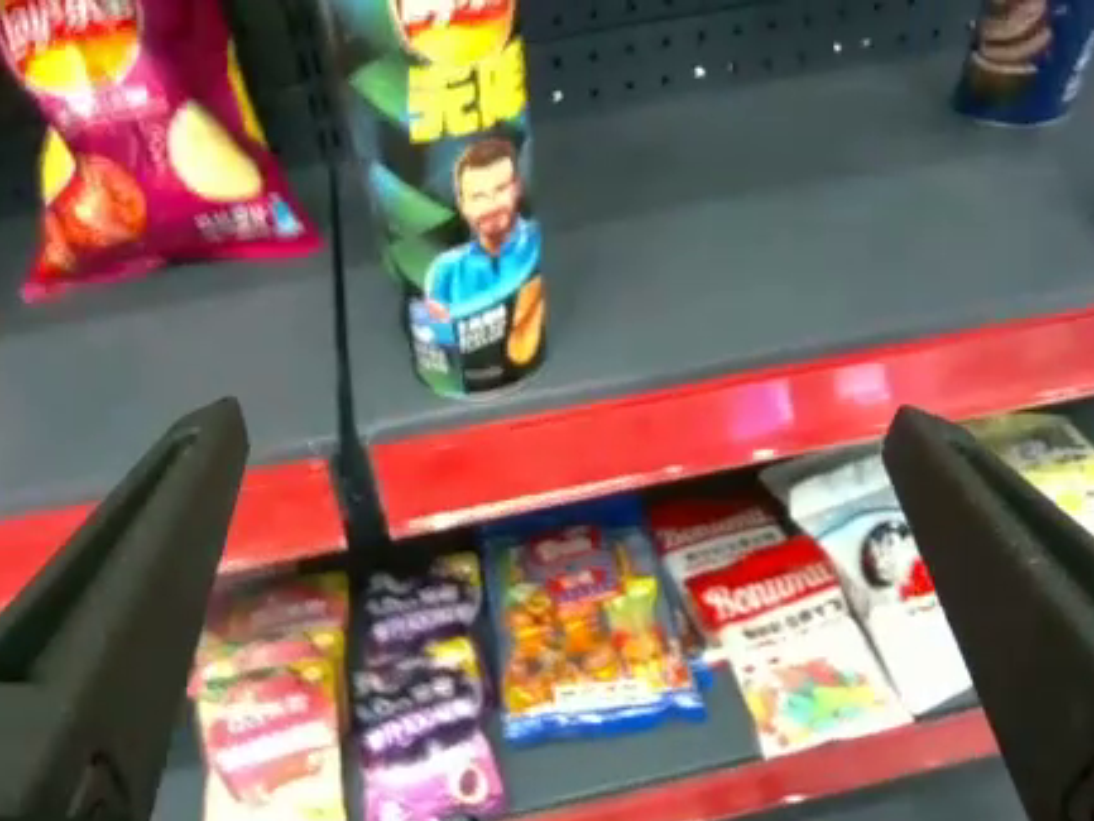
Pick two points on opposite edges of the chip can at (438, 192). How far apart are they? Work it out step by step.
Physical size ≈ 5.9 cm
Edges: (372, 201), (529, 180)
Size in the image = sqrt((529 - 372)^2 + (201 - 180)^2) = 158 px
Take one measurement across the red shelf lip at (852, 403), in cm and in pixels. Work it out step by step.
Physical size ≈ 3.8 cm
Edges: (844, 358), (859, 440)
Size in the image = sqrt((859 - 844)^2 + (440 - 358)^2) = 83 px
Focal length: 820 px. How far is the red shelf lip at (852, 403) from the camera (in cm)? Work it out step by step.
Distance = focal length * physical size / size in the image = 820 * 3.8 / 83 = 37.5 cm
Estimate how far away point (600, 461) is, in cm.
35.2
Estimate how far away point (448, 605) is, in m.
0.754
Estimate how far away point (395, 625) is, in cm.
75.0
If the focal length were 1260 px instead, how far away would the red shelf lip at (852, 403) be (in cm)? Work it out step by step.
Distance = focal length * physical size / size in the image = 1260 * 3.8 / 83 = 57.7 cm
